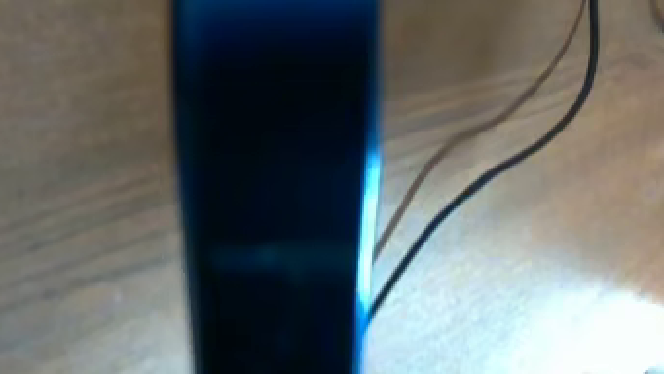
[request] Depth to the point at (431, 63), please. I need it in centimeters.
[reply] 27.5 centimeters
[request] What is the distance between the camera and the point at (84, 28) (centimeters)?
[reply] 16.1 centimeters
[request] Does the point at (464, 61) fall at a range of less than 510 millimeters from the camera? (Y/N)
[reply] Y
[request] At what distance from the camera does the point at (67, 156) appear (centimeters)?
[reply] 16.9 centimeters
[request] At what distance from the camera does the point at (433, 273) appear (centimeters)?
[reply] 33.1 centimeters
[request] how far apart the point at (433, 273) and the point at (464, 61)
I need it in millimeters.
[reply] 109 millimeters
